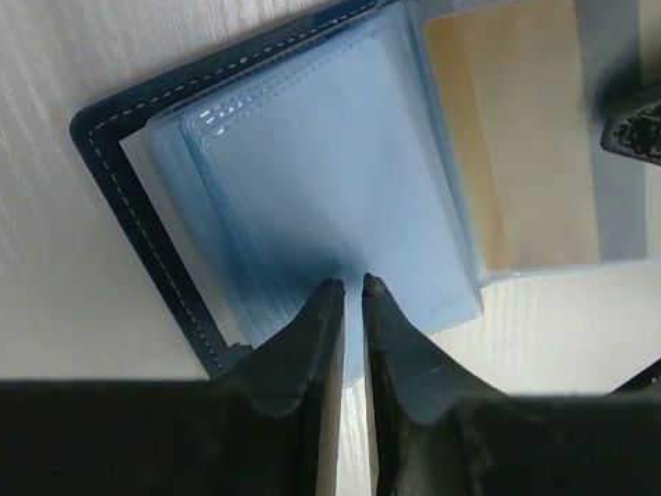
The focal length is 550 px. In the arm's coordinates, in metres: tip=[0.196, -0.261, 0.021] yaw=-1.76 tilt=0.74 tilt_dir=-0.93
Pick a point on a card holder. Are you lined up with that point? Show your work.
Card holder: at (106, 132)
Where the gripper would land if lowered vertically: (331, 275)
Error right in the picture ≈ -0.054 m
Error up in the picture ≈ 0.049 m
Picture right, in the arm's axes = (cos(yaw), sin(yaw)) = (cos(-1.76), sin(-1.76)) = (-0.188, -0.982)
Picture up, in the arm's axes = (-sin(yaw), cos(yaw)) = (0.982, -0.188)
Move = error right * picture right + error up * picture up = -0.054 * (-0.188, -0.982) + 0.049 * (0.982, -0.188) = (0.058, 0.044) m
Target = tip + move = (0.196, -0.261) + (0.058, 0.044) = (0.254, -0.217) m
Distance to move = sqrt(0.058^2 + 0.044^2) = 0.073 m
Lined up (within 0.02 m)? 0.073 >= 0.02, so no
